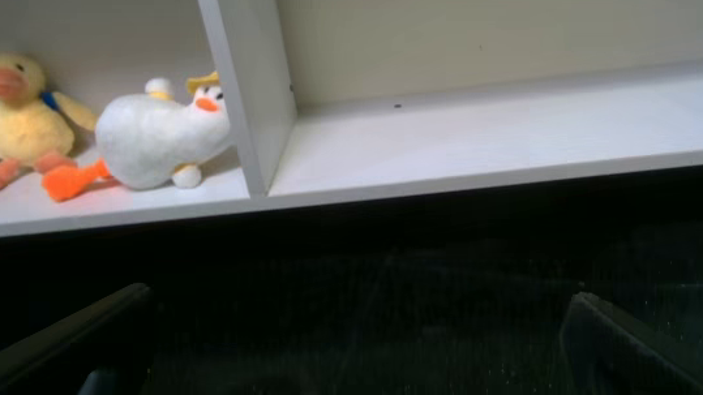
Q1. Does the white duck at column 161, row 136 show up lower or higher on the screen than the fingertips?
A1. The white duck at column 161, row 136 is higher in the photo.

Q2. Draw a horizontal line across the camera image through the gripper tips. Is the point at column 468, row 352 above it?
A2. No.

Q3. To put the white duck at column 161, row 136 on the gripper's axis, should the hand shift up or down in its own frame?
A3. For pointing at the white duck at column 161, row 136, the required vertical shift in gripper coordinates is down.

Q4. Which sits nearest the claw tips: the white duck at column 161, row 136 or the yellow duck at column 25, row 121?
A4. The white duck — that one's closer.

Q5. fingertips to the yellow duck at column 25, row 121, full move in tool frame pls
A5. Shift 31.7 cm left, 7.8 cm down and 28.6 cm forward.

